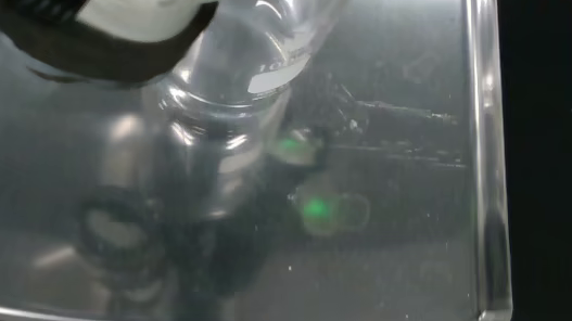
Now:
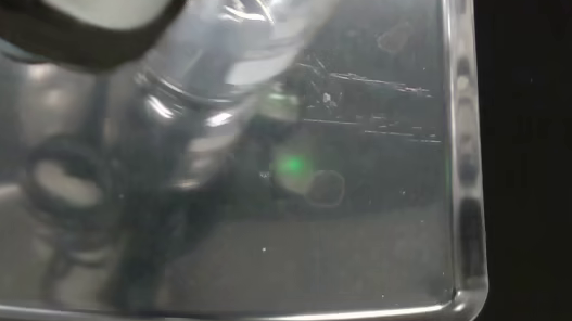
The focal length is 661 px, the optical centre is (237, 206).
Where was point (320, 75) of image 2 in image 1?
[348, 103]
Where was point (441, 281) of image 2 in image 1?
[465, 302]
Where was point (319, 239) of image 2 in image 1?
[344, 260]
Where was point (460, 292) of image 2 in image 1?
[484, 313]
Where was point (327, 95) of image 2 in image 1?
[353, 122]
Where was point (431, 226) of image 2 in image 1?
[456, 248]
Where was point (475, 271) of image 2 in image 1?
[500, 293]
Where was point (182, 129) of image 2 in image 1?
[211, 151]
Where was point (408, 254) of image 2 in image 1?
[433, 276]
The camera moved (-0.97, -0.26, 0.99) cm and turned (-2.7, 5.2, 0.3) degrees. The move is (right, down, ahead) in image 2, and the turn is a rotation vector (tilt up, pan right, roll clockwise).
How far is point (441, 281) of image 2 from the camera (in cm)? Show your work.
In image 1: (465, 302)
Lens distortion: small
With the camera's turn undone = (465, 302) rotated by (2.7, -5.2, -0.3) degrees = (399, 267)
Disparity in x = 399 - 441 = -42 px
Pixels from centre = 399 - 237 = 162 px
Depth = (focal length * move right - pixels from centre * move ahead) / disparity = (661 * (-0.97) - 162 * 0.99) / (-42) = (-641.17 - 160.38) / (-42) = -801.55 / (-42) = 19.1 cm
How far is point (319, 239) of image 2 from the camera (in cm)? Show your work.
In image 1: (344, 260)
Lens distortion: small
With the camera's turn undone = (344, 260) rotated by (2.7, -5.2, -0.3) degrees = (283, 228)
Disparity in x = 283 - 319 = -36 px
Pixels from centre = 283 - 237 = 46 px
Depth = (focal length * move right - pixels from centre * move ahead) / disparity = (661 * (-0.97) - 46 * 0.99) / (-36) = (-641.17 - 45.54) / (-36) = -686.71 / (-36) = 19.1 cm
